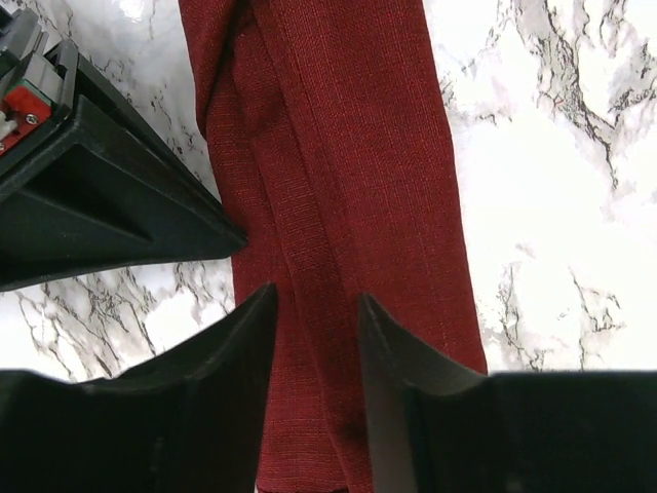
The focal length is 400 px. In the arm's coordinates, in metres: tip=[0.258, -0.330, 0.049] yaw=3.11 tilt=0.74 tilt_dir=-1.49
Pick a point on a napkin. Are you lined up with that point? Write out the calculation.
Napkin: at (339, 154)
Going straight down, the gripper lands at: (317, 296)
Gap right in the picture ~ 0.009 m
Gap up in the picture ~ 0.054 m
Picture right, in the arm's axes = (cos(yaw), sin(yaw)) = (cos(3.11), sin(3.11)) = (-1.000, 0.032)
Picture up, in the arm's axes = (-sin(yaw), cos(yaw)) = (-0.032, -1.000)
Move = gap right * picture right + gap up * picture up = 0.009 * (-1.000, 0.032) + 0.054 * (-0.032, -1.000) = (-0.011, -0.054) m
Goal = tip + move = (0.258, -0.330) + (-0.011, -0.054) = (0.247, -0.384) m
Length of the move = sqrt((-0.011)**2 + (-0.054)**2) = 0.055 m
Lined up (within 0.02 m)? 0.055 >= 0.02, so no
